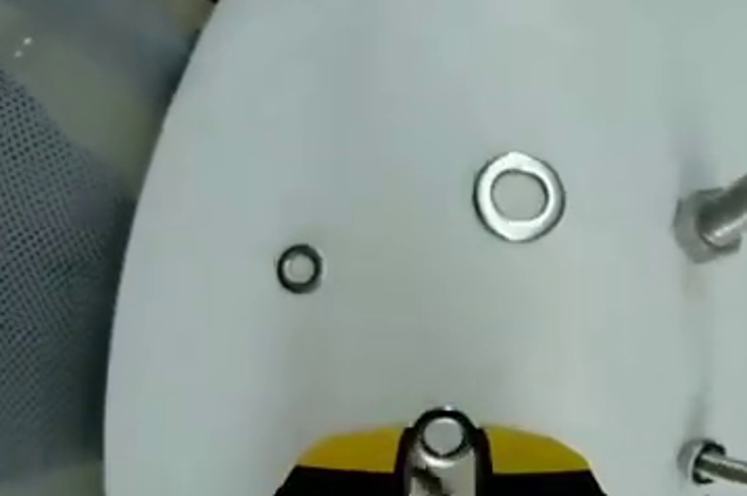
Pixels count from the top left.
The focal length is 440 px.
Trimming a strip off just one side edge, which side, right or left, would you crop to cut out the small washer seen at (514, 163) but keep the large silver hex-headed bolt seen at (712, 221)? Left
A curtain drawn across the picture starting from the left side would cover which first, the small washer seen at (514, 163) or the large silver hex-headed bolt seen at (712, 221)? The small washer
